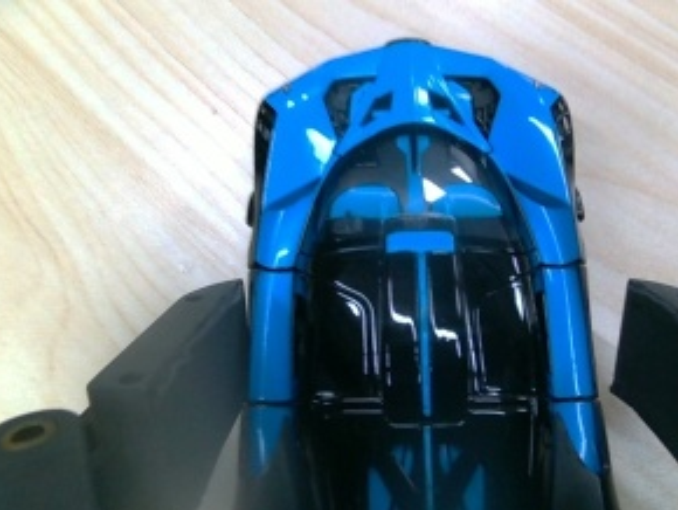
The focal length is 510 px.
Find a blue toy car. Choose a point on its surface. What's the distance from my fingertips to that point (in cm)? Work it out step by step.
Where the fingertips would meet: at (429, 309), depth ≈ 11.2 cm
Blue toy car: at (426, 448), depth ≈ 7.4 cm
Forward = object depth − fingertip depth = 7.4 − 11.2 = -3.8 cm
Right of the fingertips ≈ -0.3 cm
Down from the fingertips ≈ 1.8 cm
Total distance = √(forward² + right² + down²) = √((-3.8)² + (-0.3)² + 1.8²) = 4.2 cm
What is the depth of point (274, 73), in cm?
14.1
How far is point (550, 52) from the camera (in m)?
0.14
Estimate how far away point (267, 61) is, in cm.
14.2
